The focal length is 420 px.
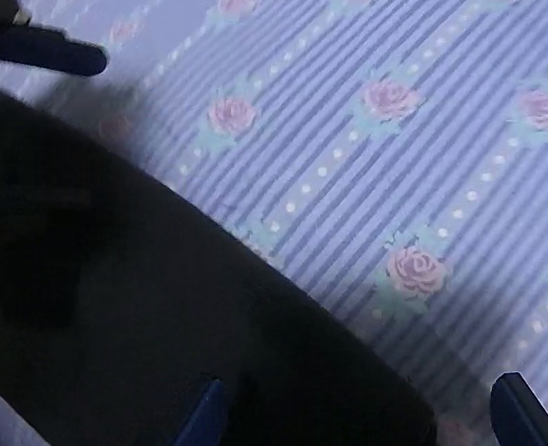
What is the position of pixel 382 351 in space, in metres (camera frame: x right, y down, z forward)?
(0.037, 0.045, 0.137)

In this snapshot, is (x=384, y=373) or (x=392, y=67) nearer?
(x=384, y=373)

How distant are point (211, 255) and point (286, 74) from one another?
0.084 metres

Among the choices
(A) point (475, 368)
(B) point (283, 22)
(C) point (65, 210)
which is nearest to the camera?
(A) point (475, 368)

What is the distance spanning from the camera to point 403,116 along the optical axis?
6.09 inches

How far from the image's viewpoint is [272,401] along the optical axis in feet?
0.422

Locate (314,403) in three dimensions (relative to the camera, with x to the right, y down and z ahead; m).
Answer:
(0.012, 0.058, 0.126)

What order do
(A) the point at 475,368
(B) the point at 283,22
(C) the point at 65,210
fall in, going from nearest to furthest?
(A) the point at 475,368 < (C) the point at 65,210 < (B) the point at 283,22

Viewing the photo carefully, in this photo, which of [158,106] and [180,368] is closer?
[180,368]

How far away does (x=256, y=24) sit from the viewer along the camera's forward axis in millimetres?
189

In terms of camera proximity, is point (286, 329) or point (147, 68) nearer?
point (286, 329)

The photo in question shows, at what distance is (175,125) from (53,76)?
115 millimetres

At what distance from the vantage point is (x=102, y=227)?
0.160 meters

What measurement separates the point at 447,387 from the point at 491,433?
2.5 cm

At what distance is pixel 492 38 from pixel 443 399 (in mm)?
151

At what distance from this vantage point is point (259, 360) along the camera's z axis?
13.3cm

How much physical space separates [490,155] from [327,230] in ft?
0.224

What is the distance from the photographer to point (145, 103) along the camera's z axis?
0.194 meters

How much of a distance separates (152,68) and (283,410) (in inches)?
6.72

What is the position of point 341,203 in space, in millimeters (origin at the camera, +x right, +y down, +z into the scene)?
(24, -7, 152)

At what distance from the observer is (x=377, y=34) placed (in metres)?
0.169

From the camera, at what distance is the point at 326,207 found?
15.3 cm

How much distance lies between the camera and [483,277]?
13.0 cm
